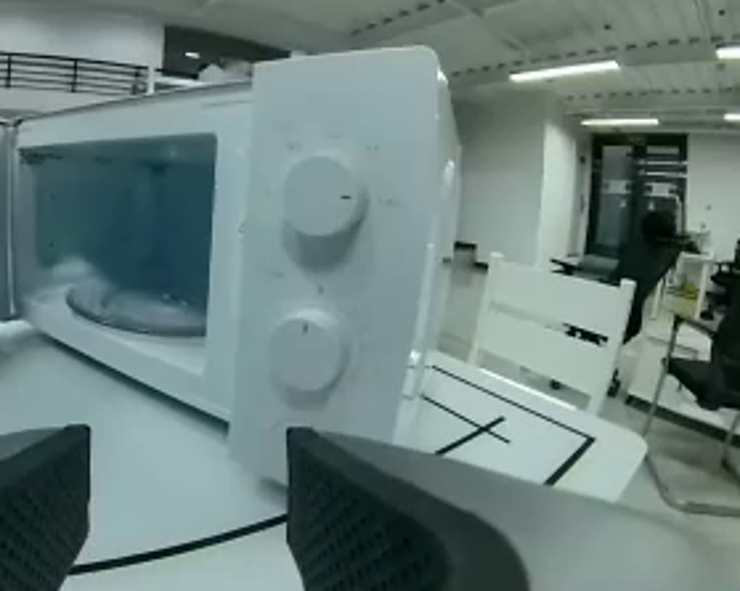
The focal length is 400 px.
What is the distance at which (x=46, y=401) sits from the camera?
25.0cm

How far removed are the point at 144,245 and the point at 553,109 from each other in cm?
582.6

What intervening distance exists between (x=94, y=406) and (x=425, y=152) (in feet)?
0.99

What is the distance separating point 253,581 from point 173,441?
4.96 inches

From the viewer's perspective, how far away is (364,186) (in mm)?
183

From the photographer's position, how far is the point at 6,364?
277 millimetres

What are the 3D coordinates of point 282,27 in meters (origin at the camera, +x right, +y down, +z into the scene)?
(-0.687, -2.706, 3.527)

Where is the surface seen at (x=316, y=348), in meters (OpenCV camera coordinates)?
(-0.025, 0.026, 0.202)

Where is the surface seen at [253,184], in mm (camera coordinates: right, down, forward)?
(-57, -57, 196)

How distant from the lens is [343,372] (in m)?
0.21

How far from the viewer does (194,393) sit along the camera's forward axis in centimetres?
27.9

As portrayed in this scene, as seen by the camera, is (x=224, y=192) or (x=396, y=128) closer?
(x=396, y=128)

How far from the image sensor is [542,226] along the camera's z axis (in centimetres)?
571.4

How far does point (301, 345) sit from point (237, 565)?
119 millimetres

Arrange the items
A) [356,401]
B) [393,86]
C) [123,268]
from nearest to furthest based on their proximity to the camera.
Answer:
[393,86] → [356,401] → [123,268]

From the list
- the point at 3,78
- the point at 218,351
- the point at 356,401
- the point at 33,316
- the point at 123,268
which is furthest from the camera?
the point at 3,78

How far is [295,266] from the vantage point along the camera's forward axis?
7.83 inches

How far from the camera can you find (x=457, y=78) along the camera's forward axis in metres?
5.02

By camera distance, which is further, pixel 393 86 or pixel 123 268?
pixel 123 268

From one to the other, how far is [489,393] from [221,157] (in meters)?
0.37

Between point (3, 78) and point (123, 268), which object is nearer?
point (123, 268)

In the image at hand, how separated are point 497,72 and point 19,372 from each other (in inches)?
218.55

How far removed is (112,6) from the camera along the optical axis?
7.877 feet
